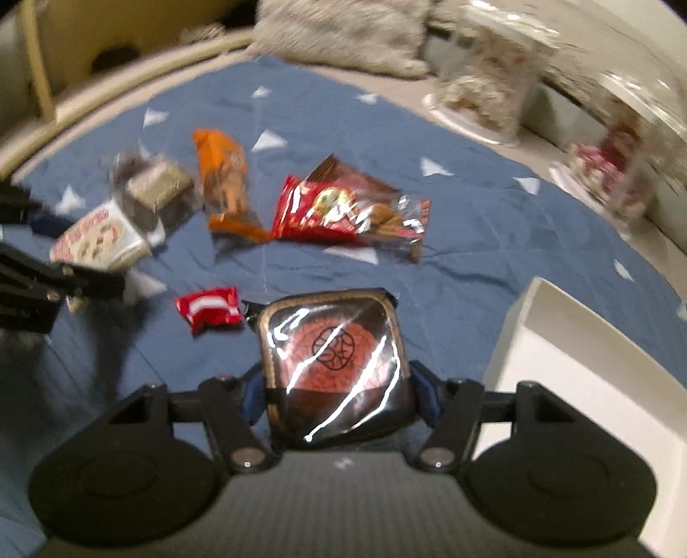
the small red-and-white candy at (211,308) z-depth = 195 millimetres
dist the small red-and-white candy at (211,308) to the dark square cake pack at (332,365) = 121 millimetres
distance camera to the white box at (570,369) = 211 millimetres
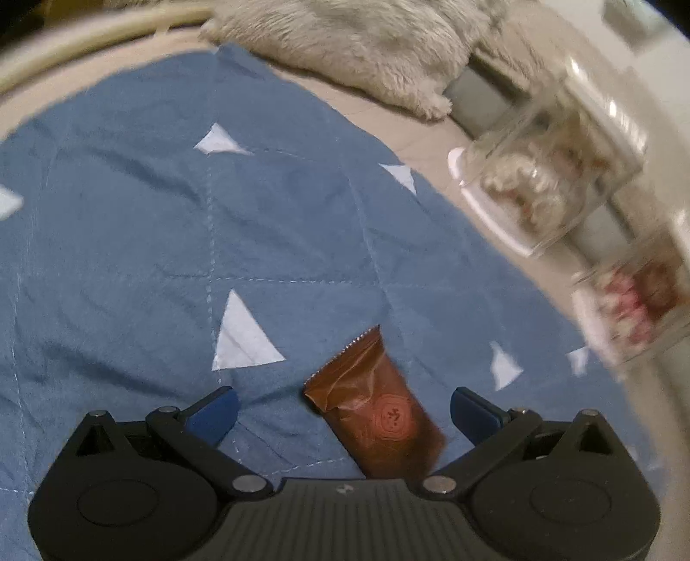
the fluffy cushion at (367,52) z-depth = 268 millimetres
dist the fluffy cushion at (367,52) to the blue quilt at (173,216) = 292 millimetres
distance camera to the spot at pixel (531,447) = 79 millimetres
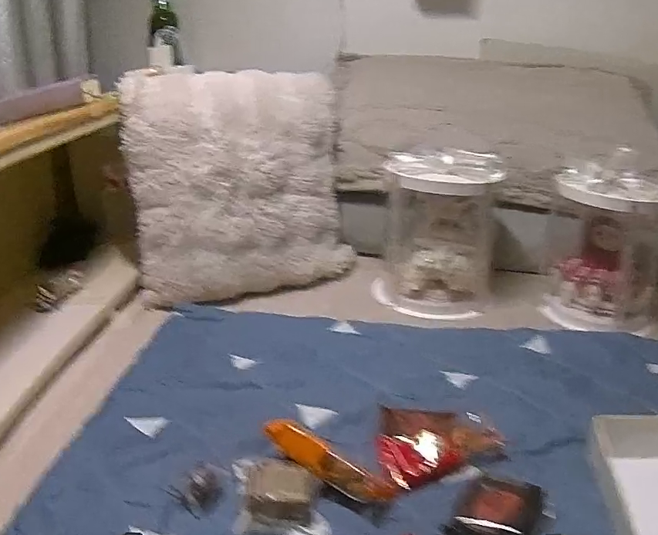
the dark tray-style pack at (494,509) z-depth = 437 millimetres
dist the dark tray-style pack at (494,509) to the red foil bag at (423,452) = 97 millimetres
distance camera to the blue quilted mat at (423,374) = 667 millimetres
